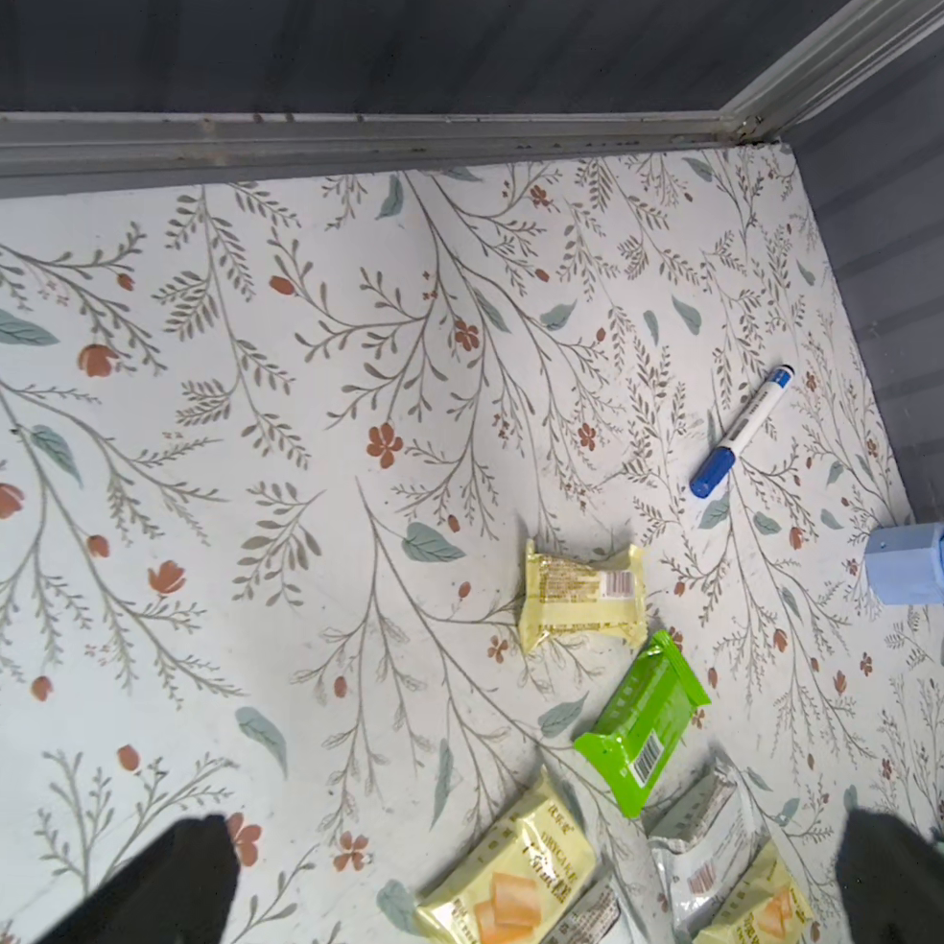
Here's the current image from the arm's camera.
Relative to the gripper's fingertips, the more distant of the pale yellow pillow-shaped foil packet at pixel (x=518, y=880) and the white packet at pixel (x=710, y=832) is the white packet.
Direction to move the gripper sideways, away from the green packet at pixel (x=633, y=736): left.
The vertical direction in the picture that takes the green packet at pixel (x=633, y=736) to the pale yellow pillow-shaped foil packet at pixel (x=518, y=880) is down.
